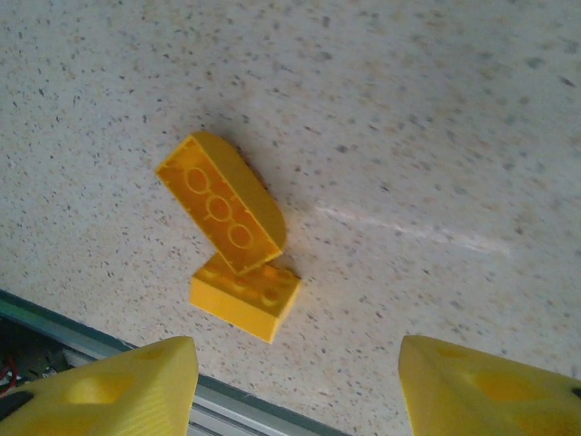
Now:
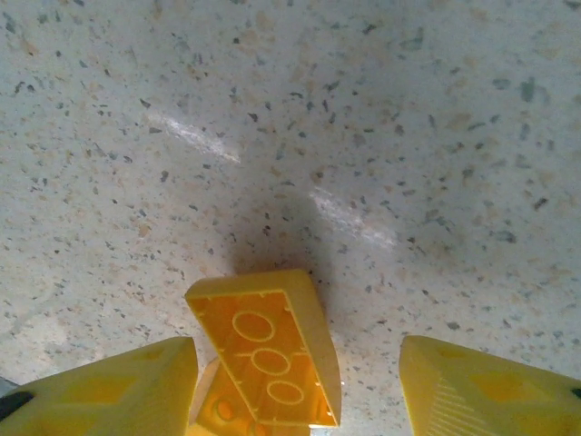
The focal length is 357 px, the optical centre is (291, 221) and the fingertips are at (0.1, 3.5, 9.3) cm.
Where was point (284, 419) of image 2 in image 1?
[251, 264]
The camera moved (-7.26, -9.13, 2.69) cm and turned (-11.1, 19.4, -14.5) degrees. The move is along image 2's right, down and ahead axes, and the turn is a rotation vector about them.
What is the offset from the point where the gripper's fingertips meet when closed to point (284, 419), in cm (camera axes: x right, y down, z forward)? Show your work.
Same point in image 1: (251, 264)
Lens distortion: small
With the camera's turn undone = (251, 264) rotated by (11.1, -19.4, 14.5) degrees = (118, 166)
Disparity in y = 166 − 419 = -253 px
Pixels from centre = 166 − 221 = -55 px
Depth = (focal length × move down − pixels from centre × move ahead) ÷ disparity = (357 × (-9.13) − (-55) × 2.69) ÷ (-253) = (-3259.41 − (-147.95)) ÷ (-253) = -3111.46 ÷ (-253) = 12.3 cm
Right of the camera = (x − centre x) × depth ÷ focal length = (284 − 291) × 12.3 ÷ 357 = -0.2 cm
Down from the camera = (y − centre y) × depth ÷ focal length = (419 − 221) × 12.3 ÷ 357 = 6.8 cm
Offset = (right, down, depth) − fingertips = (-0.2, 6.8, 12.3) − (0.1, 3.5, 9.3) = (-0.3, 3.3, 3.0) cm
Is that point where the fingertips would close? no
